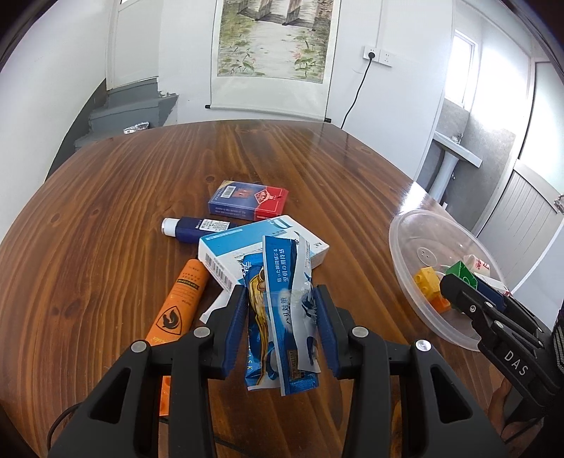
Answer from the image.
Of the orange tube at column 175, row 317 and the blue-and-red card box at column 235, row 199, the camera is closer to the orange tube.
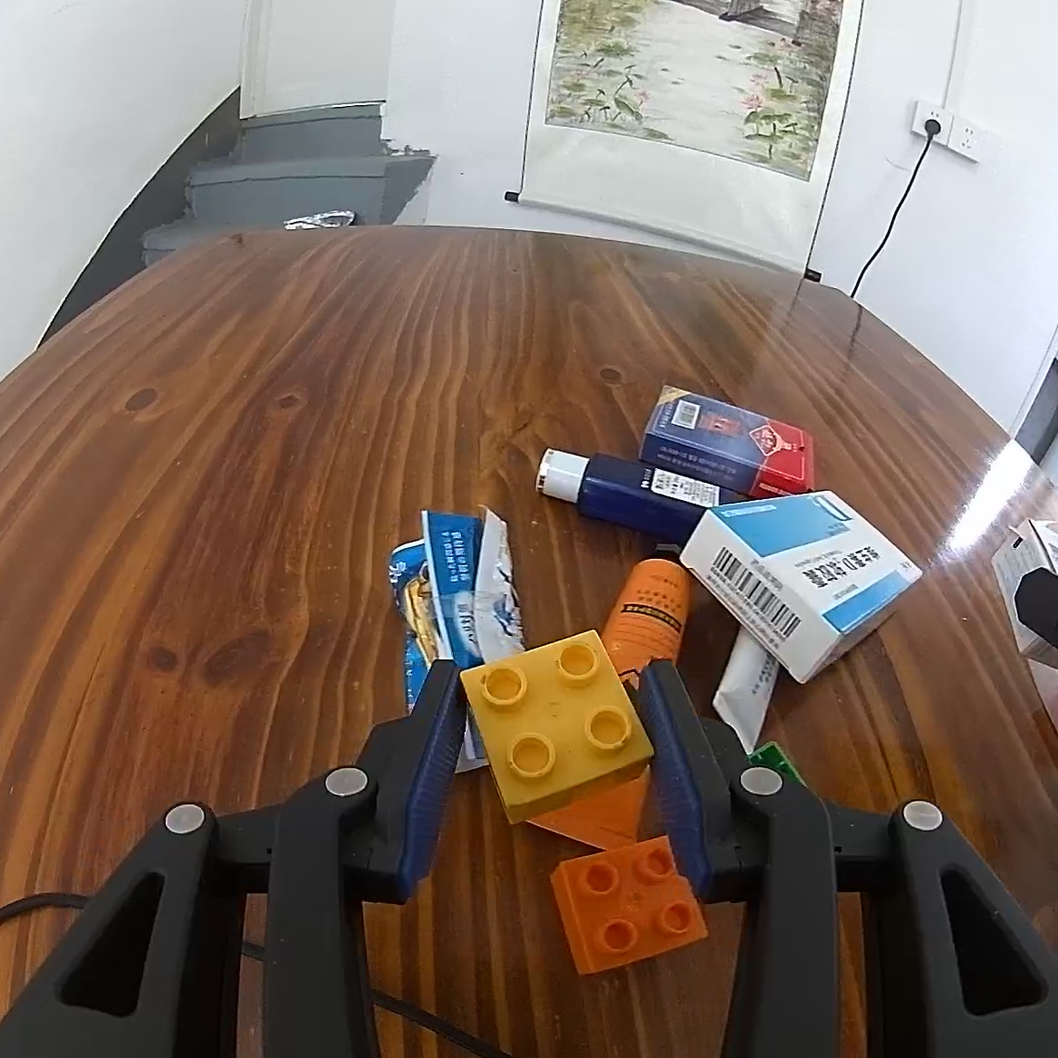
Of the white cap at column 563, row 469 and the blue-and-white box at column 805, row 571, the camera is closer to the blue-and-white box.
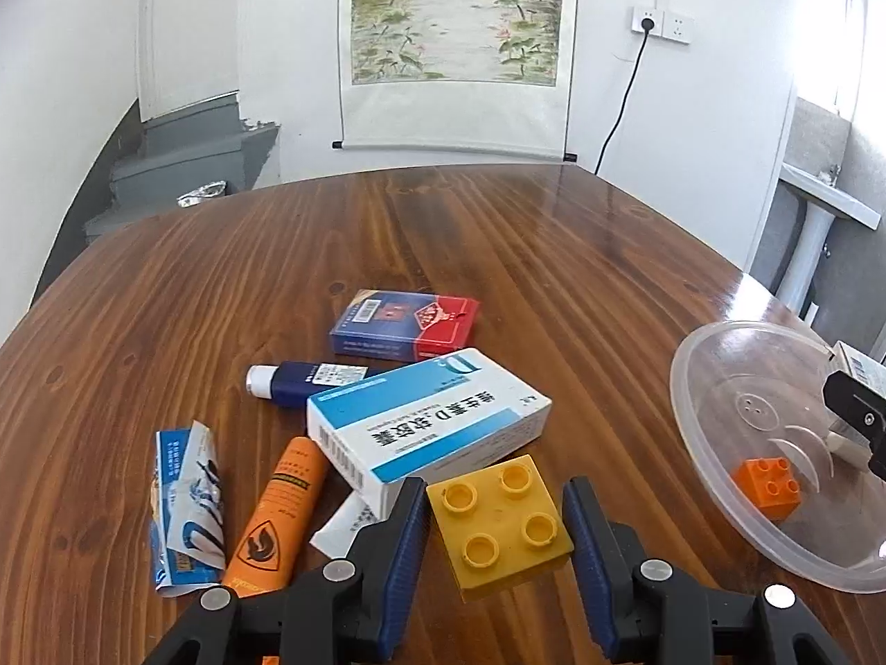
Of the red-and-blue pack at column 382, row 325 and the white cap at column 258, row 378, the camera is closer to the white cap.
